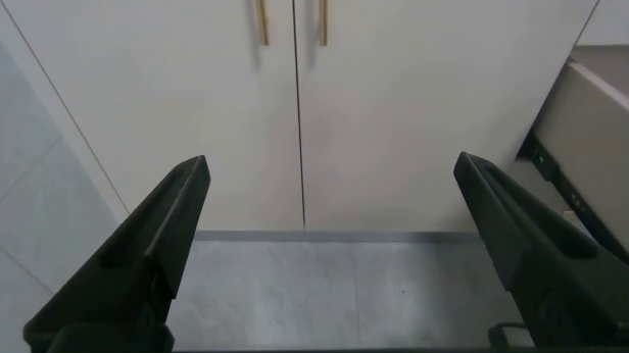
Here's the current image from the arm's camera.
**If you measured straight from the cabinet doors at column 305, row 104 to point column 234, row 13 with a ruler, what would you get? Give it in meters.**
It's about 0.168 m.

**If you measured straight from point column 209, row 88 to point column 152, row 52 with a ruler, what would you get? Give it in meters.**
It's about 0.092 m.

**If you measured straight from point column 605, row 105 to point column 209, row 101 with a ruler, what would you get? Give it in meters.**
It's about 0.574 m.

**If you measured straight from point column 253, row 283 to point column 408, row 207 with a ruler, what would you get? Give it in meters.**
It's about 0.398 m.

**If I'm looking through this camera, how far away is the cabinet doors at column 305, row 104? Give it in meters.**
Looks like 0.537 m.

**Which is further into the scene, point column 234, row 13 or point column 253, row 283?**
Point column 253, row 283 is the farther one.

